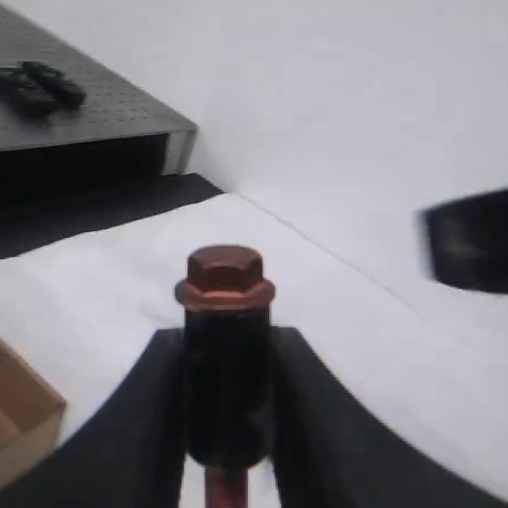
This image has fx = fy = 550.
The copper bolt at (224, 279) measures 0.015m across.
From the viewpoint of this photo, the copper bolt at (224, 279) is 0.102m away.
